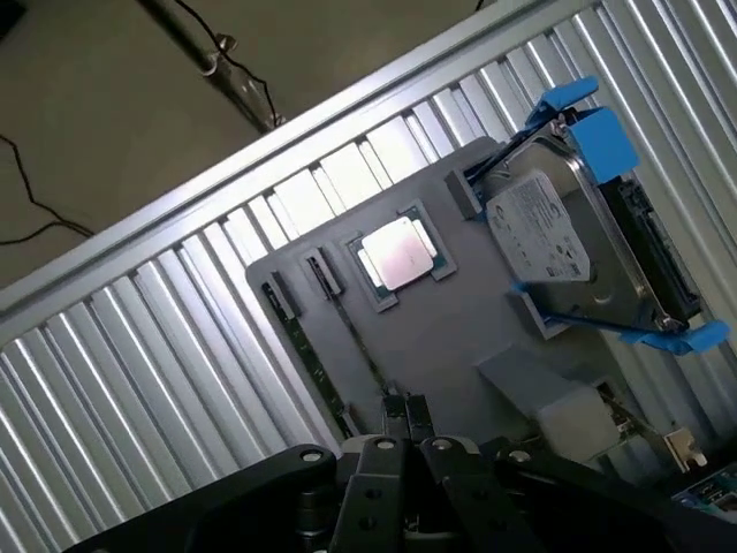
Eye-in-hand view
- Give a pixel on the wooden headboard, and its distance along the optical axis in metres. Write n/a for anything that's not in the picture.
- n/a
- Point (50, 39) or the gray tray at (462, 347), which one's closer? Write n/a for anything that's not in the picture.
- The gray tray at (462, 347) is closer to the camera.
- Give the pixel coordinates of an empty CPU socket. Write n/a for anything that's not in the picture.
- n/a
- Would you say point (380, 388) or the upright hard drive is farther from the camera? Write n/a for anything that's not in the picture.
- Looks like point (380, 388).
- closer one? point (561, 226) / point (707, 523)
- Looks like point (707, 523).
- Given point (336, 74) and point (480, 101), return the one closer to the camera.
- Going with point (480, 101).
